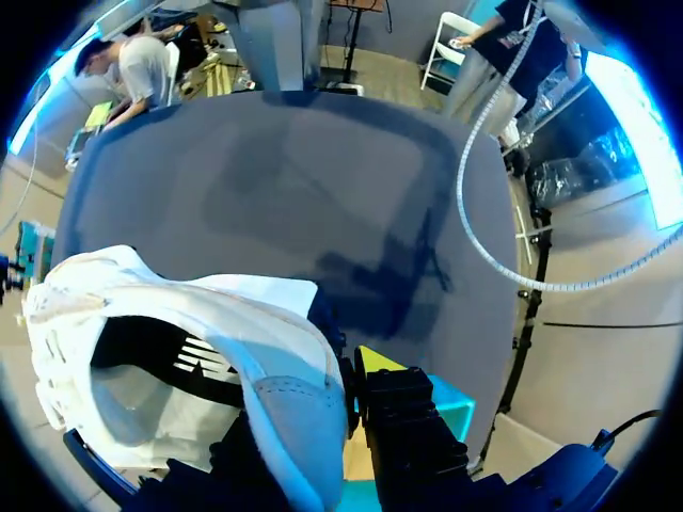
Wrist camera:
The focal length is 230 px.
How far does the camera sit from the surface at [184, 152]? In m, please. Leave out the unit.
0.415
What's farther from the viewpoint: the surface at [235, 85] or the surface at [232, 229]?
surface at [235, 85]
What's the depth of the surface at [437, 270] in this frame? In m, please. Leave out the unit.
0.421
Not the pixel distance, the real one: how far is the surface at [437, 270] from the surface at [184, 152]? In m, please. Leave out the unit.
0.650
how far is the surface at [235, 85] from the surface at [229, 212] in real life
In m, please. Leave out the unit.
1.137
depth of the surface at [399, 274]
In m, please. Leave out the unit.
0.414
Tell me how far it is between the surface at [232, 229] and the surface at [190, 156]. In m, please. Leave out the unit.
0.246
